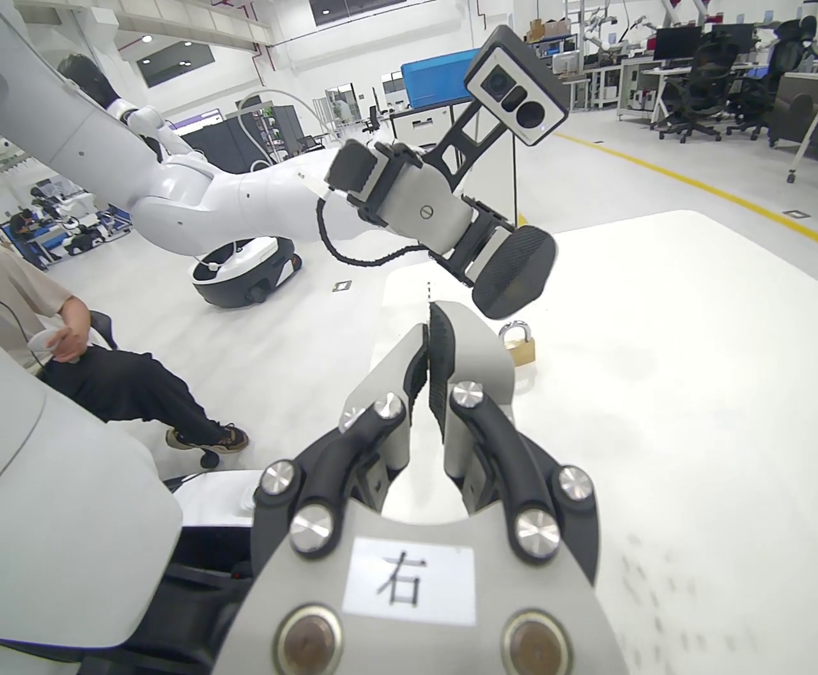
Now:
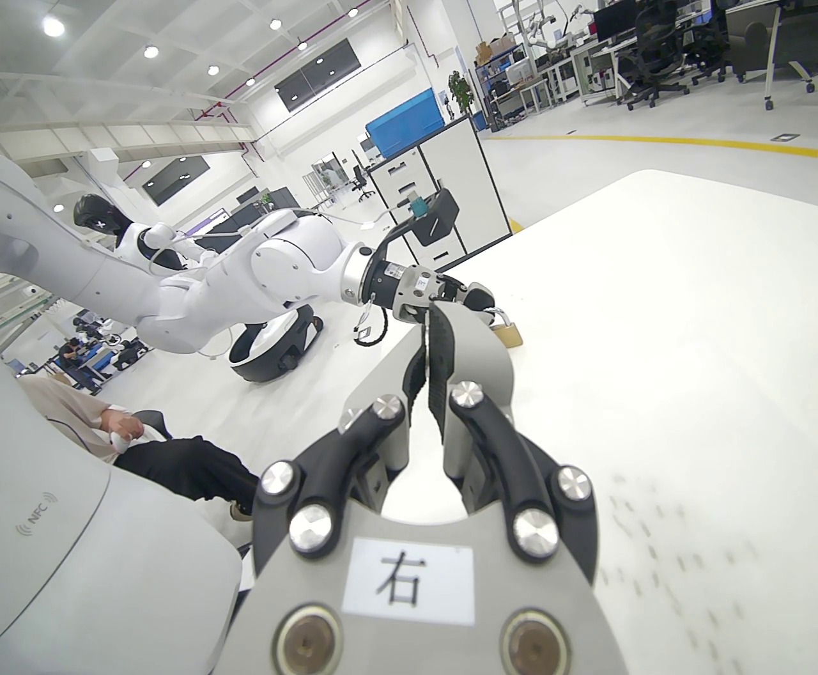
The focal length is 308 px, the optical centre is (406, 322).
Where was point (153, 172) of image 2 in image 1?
[152, 49]
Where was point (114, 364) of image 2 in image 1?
[65, 247]
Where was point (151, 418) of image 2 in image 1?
[97, 322]
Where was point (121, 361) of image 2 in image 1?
[74, 246]
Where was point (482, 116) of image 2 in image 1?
hidden
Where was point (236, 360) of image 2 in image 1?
[200, 278]
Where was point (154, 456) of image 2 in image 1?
[95, 365]
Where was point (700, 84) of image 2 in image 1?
[732, 135]
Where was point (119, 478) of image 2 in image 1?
[57, 403]
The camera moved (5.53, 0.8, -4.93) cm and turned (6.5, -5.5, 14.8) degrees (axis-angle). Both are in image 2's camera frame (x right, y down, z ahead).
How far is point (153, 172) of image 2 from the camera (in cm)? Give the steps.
In image 1: (152, 49)
Lens distortion: too large to triangulate
Estimated depth: about 544.7 cm
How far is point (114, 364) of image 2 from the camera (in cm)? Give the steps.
In image 1: (65, 247)
Lens distortion: too large to triangulate
Estimated depth: about 425.8 cm
